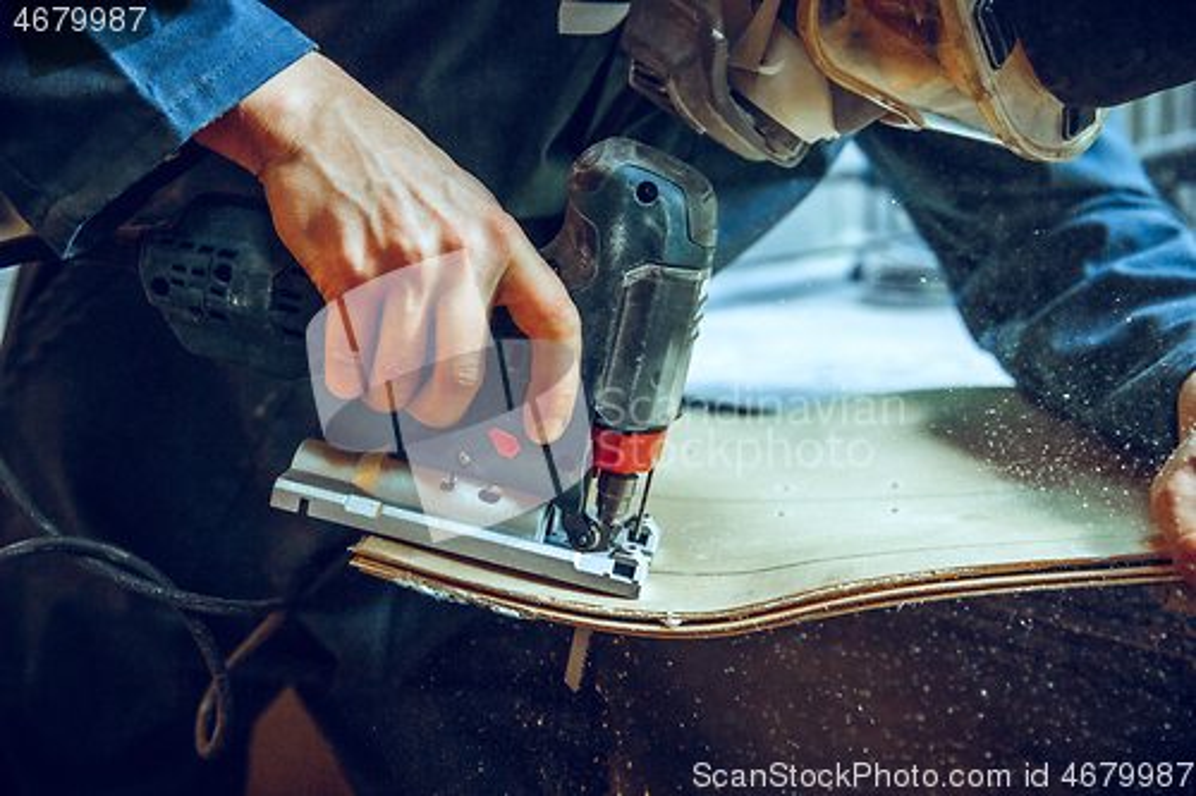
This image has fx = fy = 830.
the wooden board near column 850, row 517 ↔ the power saw near column 491, row 445 distance: 18cm
